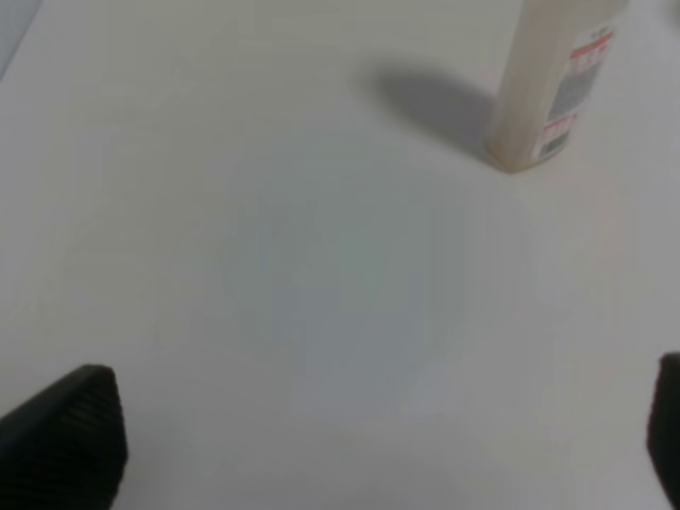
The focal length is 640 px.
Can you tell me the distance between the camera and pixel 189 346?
366 millimetres

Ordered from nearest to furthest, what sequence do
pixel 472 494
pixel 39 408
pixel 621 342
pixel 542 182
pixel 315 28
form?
pixel 39 408
pixel 472 494
pixel 621 342
pixel 542 182
pixel 315 28

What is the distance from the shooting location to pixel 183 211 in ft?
1.406

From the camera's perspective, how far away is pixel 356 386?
35.7cm

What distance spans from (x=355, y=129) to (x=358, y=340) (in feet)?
0.603

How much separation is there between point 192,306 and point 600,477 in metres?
0.242

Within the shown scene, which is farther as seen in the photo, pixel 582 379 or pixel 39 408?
pixel 582 379

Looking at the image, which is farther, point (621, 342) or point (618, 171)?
point (618, 171)

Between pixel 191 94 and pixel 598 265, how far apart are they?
0.322 m

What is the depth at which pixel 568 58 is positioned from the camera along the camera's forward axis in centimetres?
38.2

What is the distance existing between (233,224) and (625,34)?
40.2 centimetres

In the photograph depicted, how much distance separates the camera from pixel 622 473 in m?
0.334

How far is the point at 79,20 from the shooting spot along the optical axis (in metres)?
0.551

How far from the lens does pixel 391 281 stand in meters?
0.402

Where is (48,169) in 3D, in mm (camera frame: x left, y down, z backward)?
(204, -61, -445)

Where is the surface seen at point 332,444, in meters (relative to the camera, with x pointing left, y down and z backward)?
(0.007, 0.097, -0.336)

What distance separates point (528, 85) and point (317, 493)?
0.275 meters

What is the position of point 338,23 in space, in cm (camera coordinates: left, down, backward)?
(0.7, -20.6, -56.9)

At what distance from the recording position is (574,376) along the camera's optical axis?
368 mm

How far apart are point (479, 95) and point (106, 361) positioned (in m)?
0.344

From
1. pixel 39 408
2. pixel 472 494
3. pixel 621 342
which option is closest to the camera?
pixel 39 408

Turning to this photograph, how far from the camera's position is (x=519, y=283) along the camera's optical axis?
15.99 inches

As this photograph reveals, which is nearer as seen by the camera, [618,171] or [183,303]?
[183,303]
